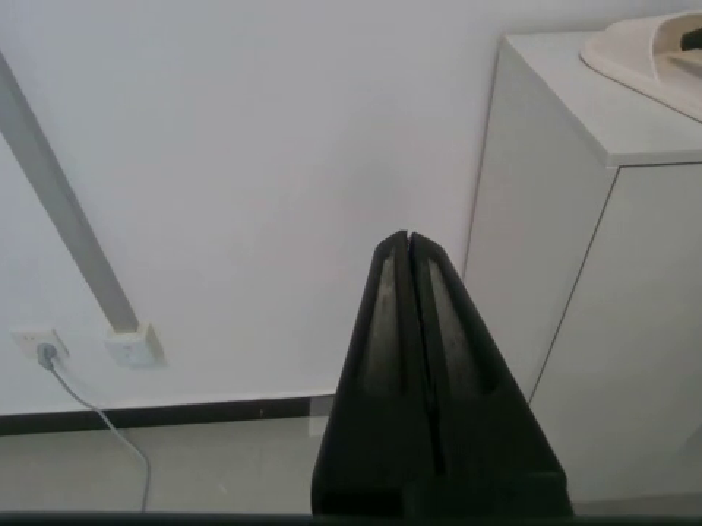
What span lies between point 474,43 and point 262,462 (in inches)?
29.05

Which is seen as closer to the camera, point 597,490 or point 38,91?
point 38,91

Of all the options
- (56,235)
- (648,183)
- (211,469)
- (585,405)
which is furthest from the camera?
(211,469)

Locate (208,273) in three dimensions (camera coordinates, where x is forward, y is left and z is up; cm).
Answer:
(67.7, 19.9, -1.6)

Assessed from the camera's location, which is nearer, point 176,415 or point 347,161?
point 347,161

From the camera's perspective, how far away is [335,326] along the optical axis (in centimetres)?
76.1

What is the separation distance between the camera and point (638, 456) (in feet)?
1.925

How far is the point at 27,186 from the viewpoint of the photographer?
0.574m

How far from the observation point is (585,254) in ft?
1.130

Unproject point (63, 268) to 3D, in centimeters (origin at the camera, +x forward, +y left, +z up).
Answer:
(65.5, 38.7, -0.7)

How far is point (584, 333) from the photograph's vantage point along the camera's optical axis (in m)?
0.409

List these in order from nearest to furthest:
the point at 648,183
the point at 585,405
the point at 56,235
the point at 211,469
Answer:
the point at 648,183 < the point at 585,405 < the point at 56,235 < the point at 211,469

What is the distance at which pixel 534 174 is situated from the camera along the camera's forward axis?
421mm

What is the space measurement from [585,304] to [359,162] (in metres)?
0.312

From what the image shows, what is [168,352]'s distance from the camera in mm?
777

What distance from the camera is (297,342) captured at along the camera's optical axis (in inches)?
30.77

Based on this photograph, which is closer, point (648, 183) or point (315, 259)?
point (648, 183)

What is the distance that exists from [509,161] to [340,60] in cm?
20.7

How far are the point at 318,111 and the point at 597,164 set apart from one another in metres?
0.321

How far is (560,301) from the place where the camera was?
0.385 meters

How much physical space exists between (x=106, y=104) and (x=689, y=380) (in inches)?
26.74

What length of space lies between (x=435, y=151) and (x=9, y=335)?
2.233 ft

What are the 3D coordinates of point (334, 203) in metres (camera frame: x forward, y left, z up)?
(0.616, 0.022, 0.075)
